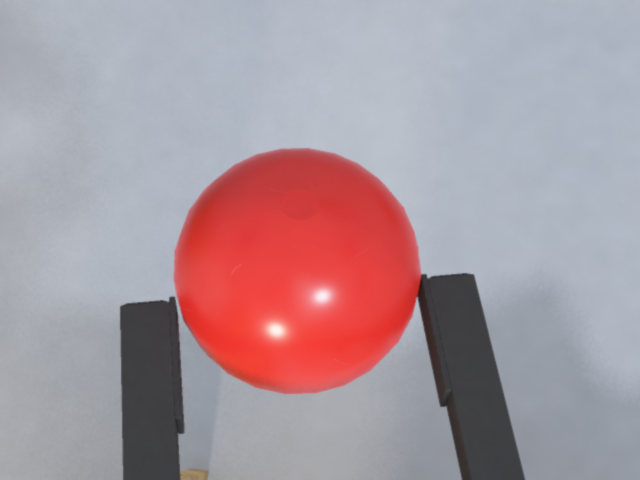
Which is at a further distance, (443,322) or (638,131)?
(638,131)

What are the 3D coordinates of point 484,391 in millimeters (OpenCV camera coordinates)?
(44, 40, 265)

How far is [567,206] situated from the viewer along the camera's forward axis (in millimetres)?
1147

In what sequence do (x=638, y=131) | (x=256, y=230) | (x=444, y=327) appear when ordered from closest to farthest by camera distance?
(x=256, y=230) → (x=444, y=327) → (x=638, y=131)

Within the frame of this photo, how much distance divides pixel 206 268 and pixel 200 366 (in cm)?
87.3

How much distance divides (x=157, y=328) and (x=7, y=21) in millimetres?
1016

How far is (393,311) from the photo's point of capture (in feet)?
0.862

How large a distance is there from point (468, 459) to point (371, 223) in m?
0.066

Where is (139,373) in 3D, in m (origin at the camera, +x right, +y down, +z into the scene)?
(-0.048, 0.036, 0.264)

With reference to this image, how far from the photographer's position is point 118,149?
116.0cm

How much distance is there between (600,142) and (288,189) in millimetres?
967

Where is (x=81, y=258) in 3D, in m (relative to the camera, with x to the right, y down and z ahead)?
(-0.273, 0.021, 1.137)

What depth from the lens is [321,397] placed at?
110.8 centimetres

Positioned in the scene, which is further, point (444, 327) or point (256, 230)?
point (444, 327)

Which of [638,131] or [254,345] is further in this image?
[638,131]

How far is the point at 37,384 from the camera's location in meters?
1.111

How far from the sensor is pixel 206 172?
1.155 m

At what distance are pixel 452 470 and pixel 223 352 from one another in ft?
2.877

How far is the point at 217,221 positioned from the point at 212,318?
0.025m

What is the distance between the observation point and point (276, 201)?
0.846 feet

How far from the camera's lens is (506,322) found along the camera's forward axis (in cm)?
112.3

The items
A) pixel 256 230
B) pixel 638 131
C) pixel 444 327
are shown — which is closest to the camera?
pixel 256 230

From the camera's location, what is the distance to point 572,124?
3.823ft
